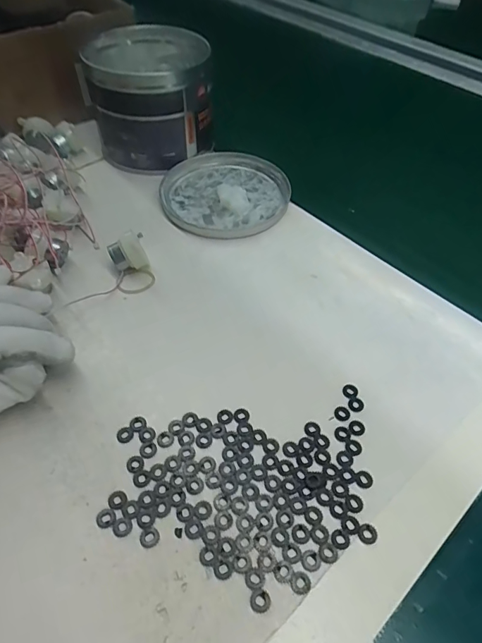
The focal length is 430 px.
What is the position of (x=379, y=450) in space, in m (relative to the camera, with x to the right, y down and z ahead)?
(0.089, 0.083, 0.278)

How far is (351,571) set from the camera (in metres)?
0.234

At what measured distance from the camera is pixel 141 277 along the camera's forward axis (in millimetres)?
371

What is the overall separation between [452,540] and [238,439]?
136 mm

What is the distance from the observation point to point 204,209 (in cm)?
43.6

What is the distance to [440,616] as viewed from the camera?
0.223 metres

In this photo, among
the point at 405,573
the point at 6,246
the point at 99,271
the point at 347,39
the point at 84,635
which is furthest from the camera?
the point at 347,39

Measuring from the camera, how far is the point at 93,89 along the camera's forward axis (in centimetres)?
41.3

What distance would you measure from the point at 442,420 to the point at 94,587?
0.236m

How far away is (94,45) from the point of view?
17.71 inches

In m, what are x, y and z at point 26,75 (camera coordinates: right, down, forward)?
(-0.233, -0.266, 0.467)

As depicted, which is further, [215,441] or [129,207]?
[129,207]

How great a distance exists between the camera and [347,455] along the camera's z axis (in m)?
0.275

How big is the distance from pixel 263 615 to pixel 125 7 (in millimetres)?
608

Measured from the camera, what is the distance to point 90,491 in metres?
0.257

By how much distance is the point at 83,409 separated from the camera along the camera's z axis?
29.1cm

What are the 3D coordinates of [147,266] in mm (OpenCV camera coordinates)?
(-81, -48, 373)

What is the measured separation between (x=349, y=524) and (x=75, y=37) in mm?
584

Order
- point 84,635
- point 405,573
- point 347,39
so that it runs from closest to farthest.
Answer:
point 84,635 → point 405,573 → point 347,39

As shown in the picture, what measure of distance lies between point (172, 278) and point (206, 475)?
173 mm

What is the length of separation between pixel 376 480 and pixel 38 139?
1.563 ft

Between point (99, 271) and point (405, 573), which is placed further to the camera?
point (99, 271)
